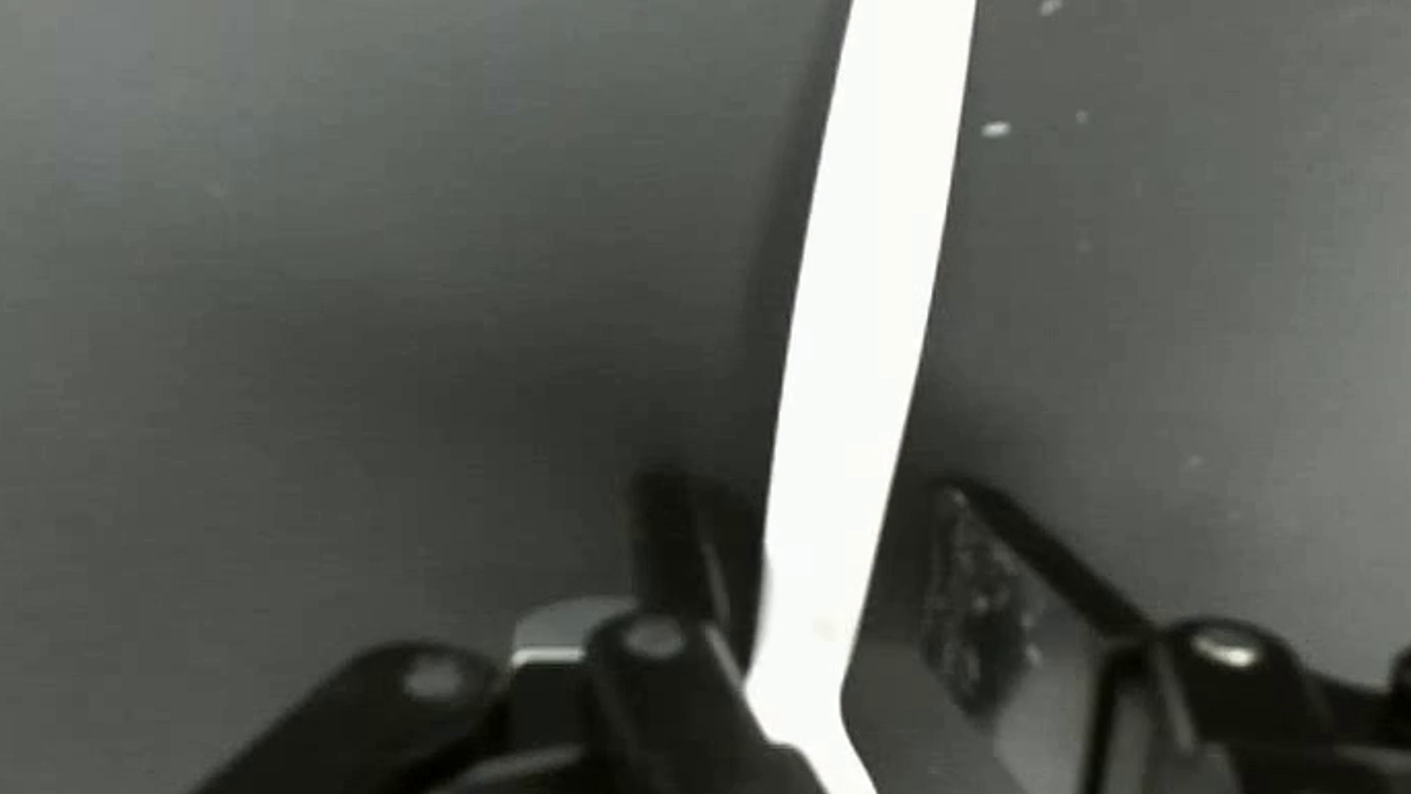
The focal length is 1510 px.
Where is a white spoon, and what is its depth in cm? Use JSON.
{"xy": [879, 192], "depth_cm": 15.8}
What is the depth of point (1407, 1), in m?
0.15
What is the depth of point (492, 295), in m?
0.17
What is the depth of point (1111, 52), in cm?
15.6
